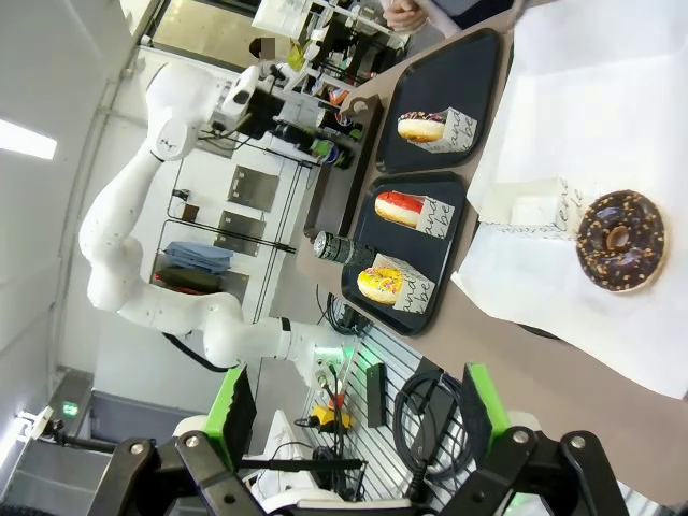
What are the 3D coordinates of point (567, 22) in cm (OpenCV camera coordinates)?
(29.5, -32.3, 38.2)

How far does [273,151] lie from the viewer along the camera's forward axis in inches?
169.94

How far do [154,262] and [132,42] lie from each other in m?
2.734

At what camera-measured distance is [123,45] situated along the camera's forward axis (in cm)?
349.3

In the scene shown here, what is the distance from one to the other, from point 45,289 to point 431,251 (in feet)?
14.571

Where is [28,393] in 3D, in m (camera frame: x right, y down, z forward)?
(-3.546, 1.438, 3.142)

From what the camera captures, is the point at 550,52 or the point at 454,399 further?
the point at 454,399

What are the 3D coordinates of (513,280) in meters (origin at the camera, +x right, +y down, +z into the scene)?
(0.193, 0.016, 0.418)

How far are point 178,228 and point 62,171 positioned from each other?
1508mm

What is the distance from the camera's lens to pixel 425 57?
2.437 ft

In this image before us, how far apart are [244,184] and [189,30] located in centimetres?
210.1

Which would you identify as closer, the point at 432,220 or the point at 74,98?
the point at 432,220

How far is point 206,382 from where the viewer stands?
4551mm

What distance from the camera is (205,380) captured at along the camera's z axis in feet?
14.906

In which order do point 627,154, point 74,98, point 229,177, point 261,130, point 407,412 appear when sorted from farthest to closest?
1. point 229,177
2. point 74,98
3. point 407,412
4. point 261,130
5. point 627,154

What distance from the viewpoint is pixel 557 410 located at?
0.335 m

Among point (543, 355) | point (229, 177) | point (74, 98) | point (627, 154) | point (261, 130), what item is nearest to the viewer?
point (627, 154)

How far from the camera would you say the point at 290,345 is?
41.08 inches

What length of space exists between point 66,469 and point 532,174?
15.193ft

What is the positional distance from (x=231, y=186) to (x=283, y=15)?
6.936ft

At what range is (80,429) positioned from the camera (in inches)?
137.82

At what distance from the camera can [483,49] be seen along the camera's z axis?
0.566 m

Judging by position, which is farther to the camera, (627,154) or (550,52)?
(550,52)
